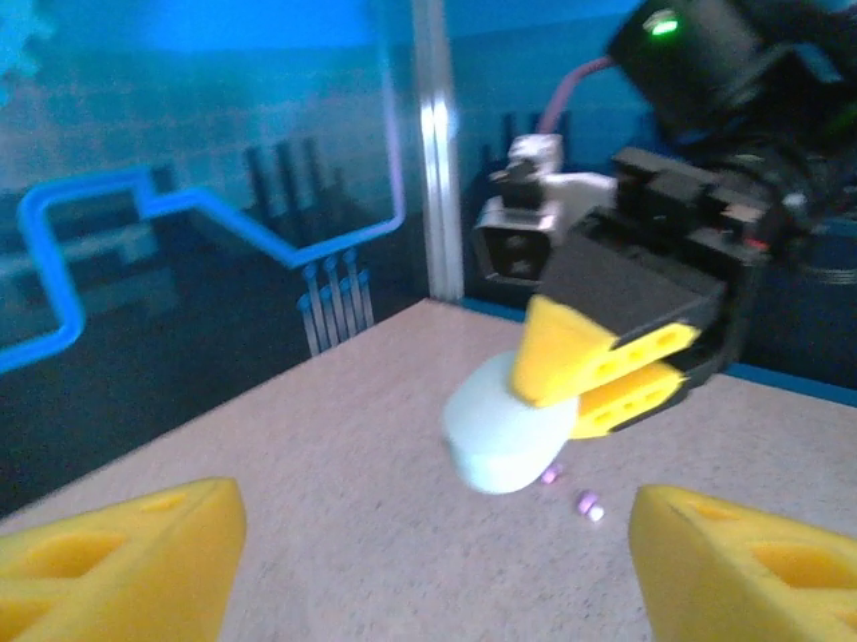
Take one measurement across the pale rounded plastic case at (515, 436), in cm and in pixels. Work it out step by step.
Real span ≈ 4.2 cm
Edge pixels: (454, 392), (551, 462)
Span in the image = √((551 − 454)² + (462 − 392)²) = 120 px
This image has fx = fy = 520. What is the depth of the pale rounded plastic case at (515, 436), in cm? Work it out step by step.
Depth = focal length × real span ÷ span in the image = 520 × 4.2 ÷ 120 = 18.2 cm
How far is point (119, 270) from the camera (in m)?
0.536
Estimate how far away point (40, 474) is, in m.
0.517
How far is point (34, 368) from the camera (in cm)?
49.5
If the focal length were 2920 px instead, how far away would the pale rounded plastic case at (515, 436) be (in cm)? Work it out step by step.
Depth = focal length × real span ÷ span in the image = 2920 × 4.2 ÷ 120 = 102.2 cm
